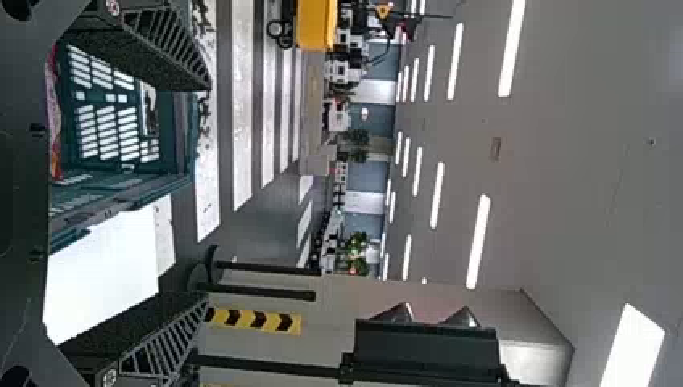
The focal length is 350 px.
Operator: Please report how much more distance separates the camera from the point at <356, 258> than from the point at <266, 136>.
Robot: roughly 6.80 m
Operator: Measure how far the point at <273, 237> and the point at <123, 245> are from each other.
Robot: roughly 4.47 m
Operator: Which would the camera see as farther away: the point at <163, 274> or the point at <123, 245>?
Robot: the point at <163, 274>
